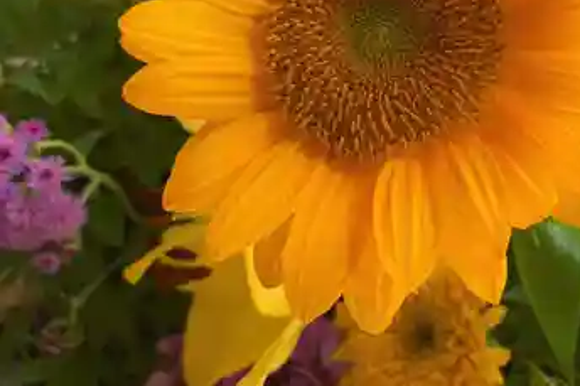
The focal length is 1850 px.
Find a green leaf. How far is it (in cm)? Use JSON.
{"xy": [555, 284], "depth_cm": 48.5}
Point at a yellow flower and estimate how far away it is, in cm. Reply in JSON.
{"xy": [393, 51], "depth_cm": 47.1}
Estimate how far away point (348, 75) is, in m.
0.465
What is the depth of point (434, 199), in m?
0.443
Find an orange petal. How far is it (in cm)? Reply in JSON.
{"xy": [326, 240], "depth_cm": 43.4}
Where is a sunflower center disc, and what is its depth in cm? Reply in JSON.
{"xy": [381, 41], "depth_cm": 47.0}
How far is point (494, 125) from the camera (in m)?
0.450
